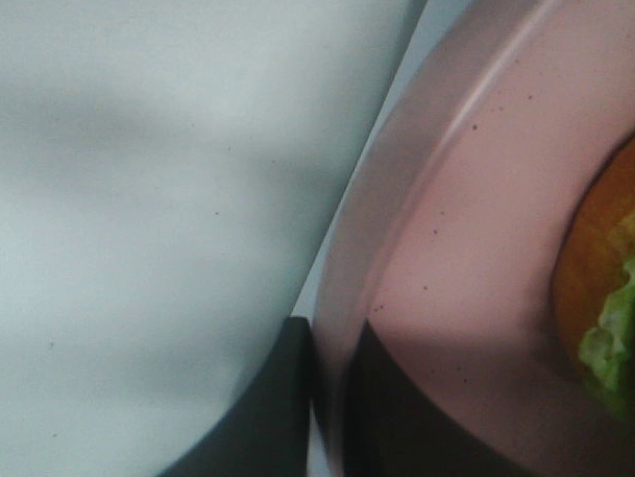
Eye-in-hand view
| closer one (the surface at 423,346, the surface at 32,388) | the surface at 423,346 |
| estimated depth of the surface at 208,132 | 17.8 centimeters |
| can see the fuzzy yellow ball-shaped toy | no |
| depth reading for the plate at 469,248 | 13.2 centimeters |
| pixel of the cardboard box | not found |
